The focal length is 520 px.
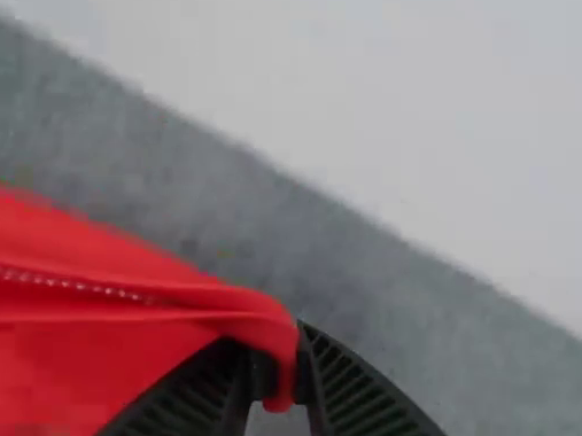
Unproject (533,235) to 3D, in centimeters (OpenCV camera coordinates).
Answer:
(16.4, 1.2, 35.0)

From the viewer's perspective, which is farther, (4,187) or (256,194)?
(256,194)

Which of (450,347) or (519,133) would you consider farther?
(450,347)

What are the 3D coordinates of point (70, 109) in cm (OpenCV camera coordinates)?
(-12.4, -6.1, 30.1)

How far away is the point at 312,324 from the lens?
0.322 metres

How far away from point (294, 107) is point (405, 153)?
7.3cm

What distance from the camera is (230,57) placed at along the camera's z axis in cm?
29.3

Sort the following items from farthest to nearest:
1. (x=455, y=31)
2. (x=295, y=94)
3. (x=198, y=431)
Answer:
(x=295, y=94)
(x=455, y=31)
(x=198, y=431)

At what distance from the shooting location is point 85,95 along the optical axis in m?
0.308

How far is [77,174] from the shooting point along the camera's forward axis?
11.33 inches

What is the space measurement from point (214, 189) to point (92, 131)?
76 millimetres

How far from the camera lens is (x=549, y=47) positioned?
0.780 ft

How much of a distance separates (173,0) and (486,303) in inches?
12.10

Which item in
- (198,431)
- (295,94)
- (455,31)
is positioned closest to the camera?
(198,431)

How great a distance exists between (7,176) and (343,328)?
21.0cm

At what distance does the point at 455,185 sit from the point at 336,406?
0.257m

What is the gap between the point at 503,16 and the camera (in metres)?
0.232

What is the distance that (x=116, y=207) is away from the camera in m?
0.291

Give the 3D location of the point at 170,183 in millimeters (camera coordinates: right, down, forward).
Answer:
(-72, -21, 313)

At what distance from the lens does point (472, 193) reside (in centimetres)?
33.1

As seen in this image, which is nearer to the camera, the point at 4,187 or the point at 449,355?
the point at 4,187

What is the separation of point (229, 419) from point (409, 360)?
0.889 ft

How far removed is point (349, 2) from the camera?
24.6 cm
